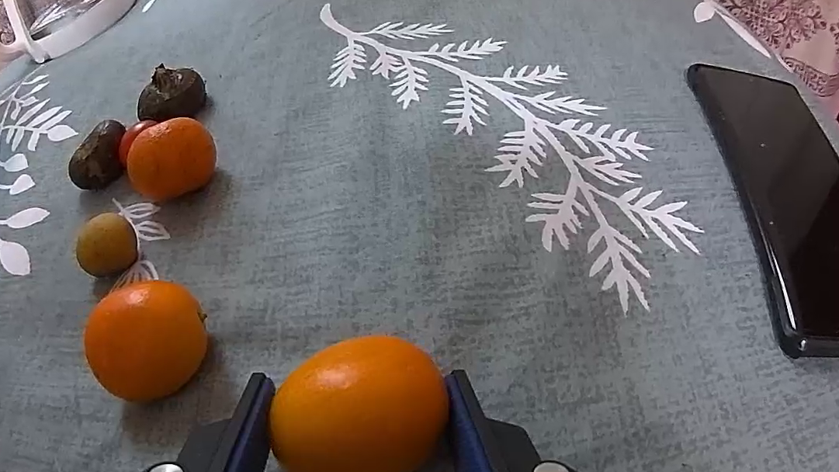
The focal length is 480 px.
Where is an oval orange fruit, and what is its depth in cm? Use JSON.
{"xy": [359, 414], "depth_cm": 9.8}
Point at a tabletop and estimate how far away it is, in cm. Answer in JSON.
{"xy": [441, 216], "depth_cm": 16.8}
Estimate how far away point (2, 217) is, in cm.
23.8
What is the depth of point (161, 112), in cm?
24.0
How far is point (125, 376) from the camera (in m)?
0.128
